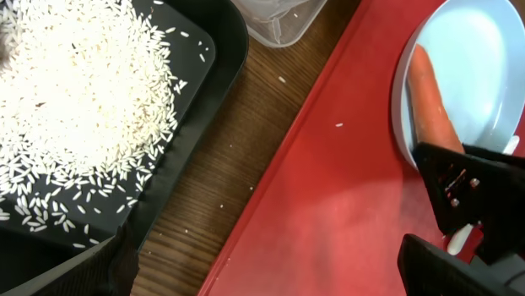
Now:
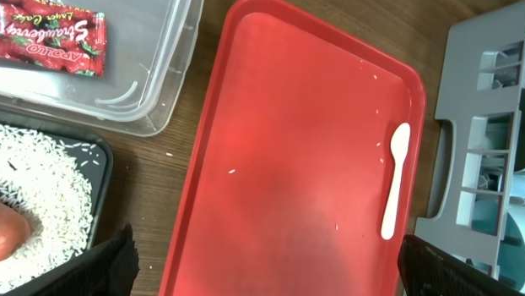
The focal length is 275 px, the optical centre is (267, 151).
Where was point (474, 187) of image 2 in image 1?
out of view
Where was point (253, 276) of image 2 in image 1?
[319, 251]
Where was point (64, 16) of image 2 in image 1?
out of view
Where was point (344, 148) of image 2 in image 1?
hidden
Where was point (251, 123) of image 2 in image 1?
[375, 77]
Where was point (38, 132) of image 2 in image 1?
out of view
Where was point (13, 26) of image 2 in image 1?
out of view
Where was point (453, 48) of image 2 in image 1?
out of view
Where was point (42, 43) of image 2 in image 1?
out of view
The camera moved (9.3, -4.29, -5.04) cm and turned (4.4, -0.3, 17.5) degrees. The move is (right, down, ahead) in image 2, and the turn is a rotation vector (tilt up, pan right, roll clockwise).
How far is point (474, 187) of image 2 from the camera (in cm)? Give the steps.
In image 1: out of view, so can't triangulate
Depth by eye ≈ 35.6 cm
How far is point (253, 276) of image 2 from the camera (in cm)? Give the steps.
In image 1: (319, 251)
Lens distortion: small
Corrected for the turn = (319, 251) rotated by (-4.4, 0.3, -17.5) degrees = (354, 254)
Shift in x = 354 - 253 = 101 px
Pixels from centre = 354 - 267 = 87 px
Depth = (focal length * move right - pixels from centre * move ahead) / shift = (275 * 9.3 - 87 * (-5.04)) / 101 = (2557.5 - (-438.48)) / 101 = 2995.98 / 101 = 29.7 cm
